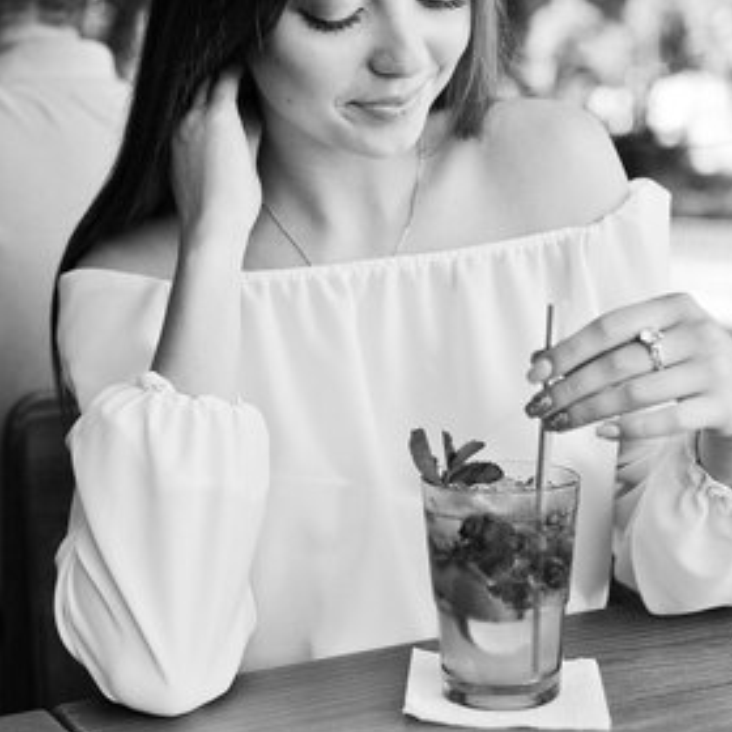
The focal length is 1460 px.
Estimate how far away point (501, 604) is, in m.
0.893
